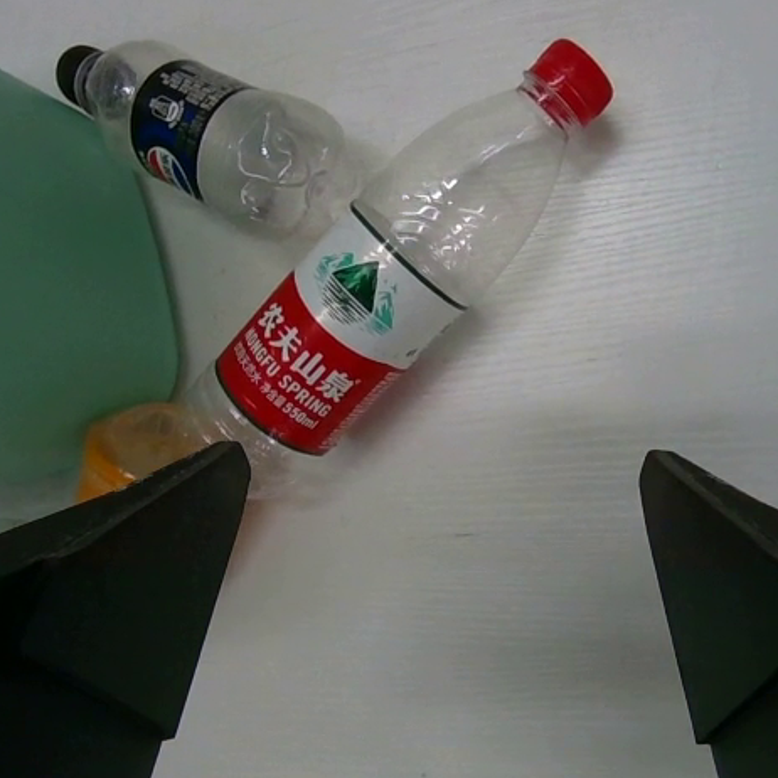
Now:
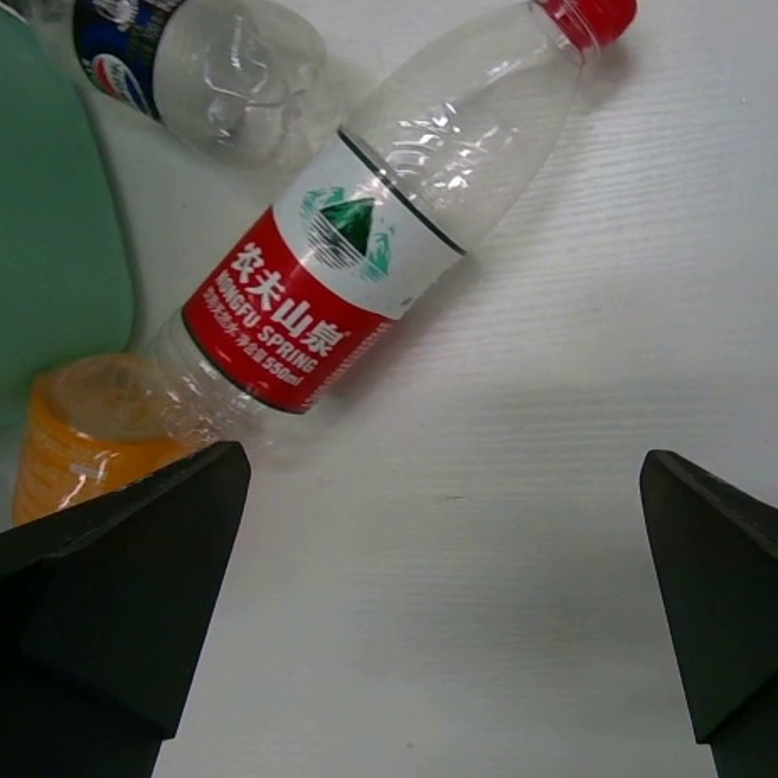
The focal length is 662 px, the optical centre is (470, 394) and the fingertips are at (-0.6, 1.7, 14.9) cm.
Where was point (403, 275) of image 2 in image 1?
[406, 329]
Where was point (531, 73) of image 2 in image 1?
[523, 148]
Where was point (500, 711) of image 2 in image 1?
[517, 741]
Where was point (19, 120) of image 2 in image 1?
[85, 204]
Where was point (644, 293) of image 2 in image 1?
[636, 343]
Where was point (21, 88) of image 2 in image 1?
[87, 176]
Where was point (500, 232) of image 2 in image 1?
[499, 290]
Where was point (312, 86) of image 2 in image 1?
[333, 166]
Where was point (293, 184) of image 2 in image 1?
[311, 251]
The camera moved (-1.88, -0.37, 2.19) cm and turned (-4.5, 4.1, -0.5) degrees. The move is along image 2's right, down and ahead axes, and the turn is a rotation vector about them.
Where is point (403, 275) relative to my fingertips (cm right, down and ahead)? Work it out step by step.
Same point in image 1: (406, 329)
Lens distortion: small
Corrected for the turn = (406, 329) rotated by (4.5, -4.1, 0.5) degrees = (358, 274)
Disparity in x = 358 − 403 = -45 px
Pixels from centre = 358 − 470 = -112 px
Depth = (focal length × move right − pixels from centre × move ahead) / disparity = (662 × (-1.88) − (-112) × 2.19) / (-45) = (-1244.56 − (-245.28)) / (-45) = -999.28 / (-45) = 22.2 cm
Right of the camera = (x − centre x) × depth / focal length = (403 − 470) × 22.2 / 662 = -2.2 cm
Down from the camera = (y − centre y) × depth / focal length = (275 − 394) × 22.2 / 662 = -4.0 cm
Offset = (right, down, depth) − fingertips = (-2.2, -4.0, 22.2) − (-0.6, 1.7, 14.9) = (-1.6, -5.7, 7.3) cm
Would the fingertips close on that exact spot? no
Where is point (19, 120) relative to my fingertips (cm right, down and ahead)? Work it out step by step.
Same point in image 1: (85, 204)
Lens distortion: too large to triangulate
Depth by eye ≈ 25.1 cm
Right of the camera ≈ -17.4 cm
Down from the camera ≈ -10.5 cm
Offset = (right, down, depth) − fingertips = (-17.4, -10.5, 25.1) − (-0.6, 1.7, 14.9) = (-16.8, -12.2, 10.2) cm
Would the fingertips close on that exact spot? no
